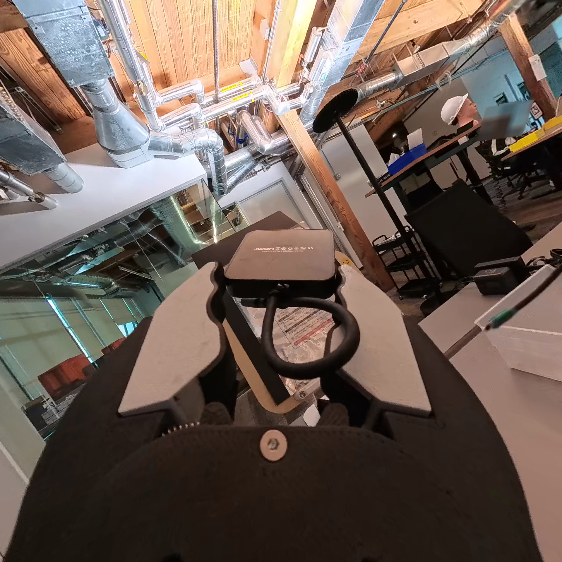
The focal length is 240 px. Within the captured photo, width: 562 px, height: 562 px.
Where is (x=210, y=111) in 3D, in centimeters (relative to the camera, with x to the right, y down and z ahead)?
(-75.5, -182.3, 253.0)

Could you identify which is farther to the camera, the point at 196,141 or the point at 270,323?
the point at 196,141

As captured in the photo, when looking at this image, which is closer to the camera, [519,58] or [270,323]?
[270,323]

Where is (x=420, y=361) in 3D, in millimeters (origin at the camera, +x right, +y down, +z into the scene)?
(42, 25, 72)

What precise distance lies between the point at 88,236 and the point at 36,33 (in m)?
2.249

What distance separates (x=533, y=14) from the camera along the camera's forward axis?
4.167 m

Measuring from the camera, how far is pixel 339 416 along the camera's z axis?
0.058m

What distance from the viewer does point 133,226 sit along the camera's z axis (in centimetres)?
397.4

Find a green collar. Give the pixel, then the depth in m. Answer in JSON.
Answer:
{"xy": [505, 314], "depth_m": 0.416}

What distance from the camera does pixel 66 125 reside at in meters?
2.439

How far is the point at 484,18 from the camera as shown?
419.5 centimetres

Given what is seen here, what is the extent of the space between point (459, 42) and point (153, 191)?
581.1 centimetres

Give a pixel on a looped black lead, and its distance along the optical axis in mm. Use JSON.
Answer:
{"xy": [310, 334], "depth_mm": 494}

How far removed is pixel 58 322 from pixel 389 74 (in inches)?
281.85

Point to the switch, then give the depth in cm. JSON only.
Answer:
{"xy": [281, 261], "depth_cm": 13.0}

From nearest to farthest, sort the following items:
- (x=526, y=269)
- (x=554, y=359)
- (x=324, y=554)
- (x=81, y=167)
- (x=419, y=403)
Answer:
(x=324, y=554), (x=419, y=403), (x=554, y=359), (x=526, y=269), (x=81, y=167)

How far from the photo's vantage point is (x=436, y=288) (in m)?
1.940

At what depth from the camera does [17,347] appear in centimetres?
329.4

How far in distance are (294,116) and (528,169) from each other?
3.576 meters

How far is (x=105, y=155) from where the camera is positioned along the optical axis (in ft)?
8.159
